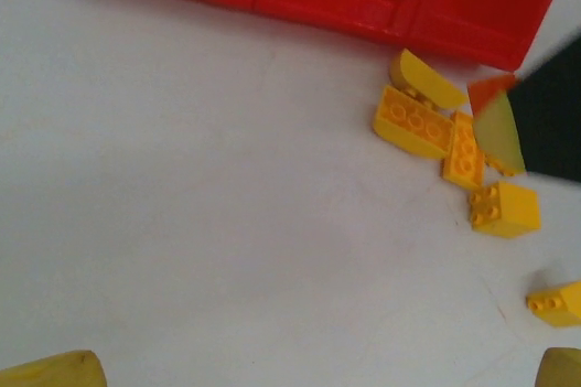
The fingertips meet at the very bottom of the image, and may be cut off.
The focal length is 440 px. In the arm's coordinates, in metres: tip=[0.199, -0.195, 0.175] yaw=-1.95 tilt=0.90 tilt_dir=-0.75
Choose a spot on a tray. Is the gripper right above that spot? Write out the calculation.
Tray: at (329, 11)
Where the gripper would land: (197, 378)
Error right in the picture: about 0.066 m
Error up in the picture: about 0.245 m
Picture right, in the arm's axes = (cos(yaw), sin(yaw)) = (cos(-1.95), sin(-1.95)) = (-0.370, -0.929)
Picture up, in the arm's axes = (-sin(yaw), cos(yaw)) = (0.929, -0.370)
Move = error right * picture right + error up * picture up = 0.066 * (-0.370, -0.929) + 0.245 * (0.929, -0.370) = (0.203, -0.152) m
Target = tip + move = (0.199, -0.195) + (0.203, -0.152) = (0.402, -0.347) m
Length of the move = sqrt(0.203^2 + (-0.152)^2) = 0.254 m
Lined up (within 0.02 m)? 0.254 >= 0.02, so no
